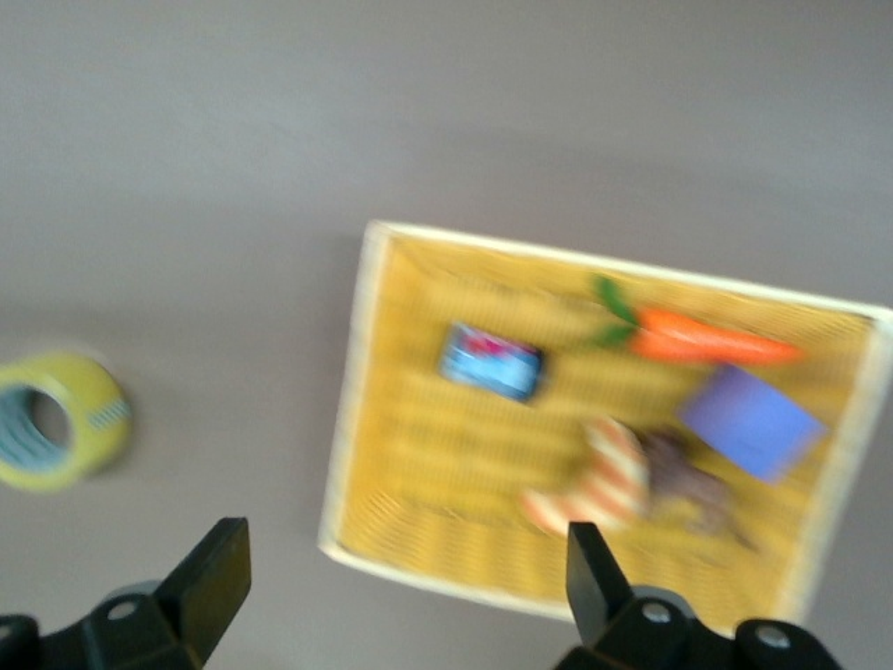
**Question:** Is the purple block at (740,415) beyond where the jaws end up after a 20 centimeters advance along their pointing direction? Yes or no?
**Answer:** yes

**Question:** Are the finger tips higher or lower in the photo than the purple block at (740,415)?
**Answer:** lower

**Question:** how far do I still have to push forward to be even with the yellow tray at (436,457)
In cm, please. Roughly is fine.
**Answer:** 32 centimeters

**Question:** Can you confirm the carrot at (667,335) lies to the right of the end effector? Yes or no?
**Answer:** yes

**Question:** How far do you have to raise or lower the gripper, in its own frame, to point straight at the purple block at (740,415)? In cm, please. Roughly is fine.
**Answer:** down 3 centimeters

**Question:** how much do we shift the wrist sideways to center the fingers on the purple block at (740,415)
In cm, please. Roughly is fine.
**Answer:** right 23 centimeters

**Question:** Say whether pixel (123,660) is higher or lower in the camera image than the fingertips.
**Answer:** lower

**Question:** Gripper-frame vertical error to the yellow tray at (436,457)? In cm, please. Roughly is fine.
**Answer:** down 9 centimeters

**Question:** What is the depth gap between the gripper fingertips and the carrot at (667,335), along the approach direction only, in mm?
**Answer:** 264 millimeters

